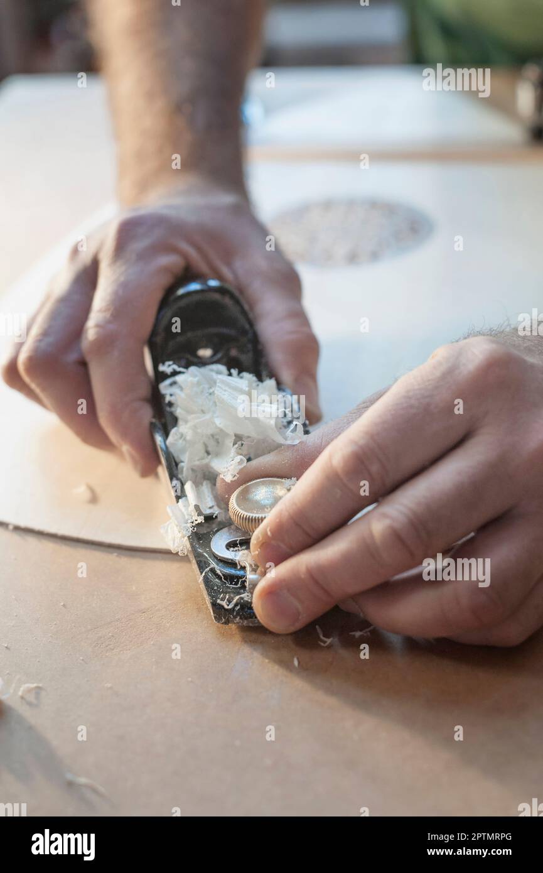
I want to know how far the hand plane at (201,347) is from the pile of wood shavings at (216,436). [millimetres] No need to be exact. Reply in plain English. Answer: The direct distance between the hand plane at (201,347) and the pile of wood shavings at (216,436) works out to 48 millimetres.
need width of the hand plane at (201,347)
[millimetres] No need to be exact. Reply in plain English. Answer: The hand plane at (201,347) is approximately 59 millimetres in width.
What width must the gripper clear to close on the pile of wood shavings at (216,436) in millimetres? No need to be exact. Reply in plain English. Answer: The physical width of the pile of wood shavings at (216,436) comes out to 51 millimetres.
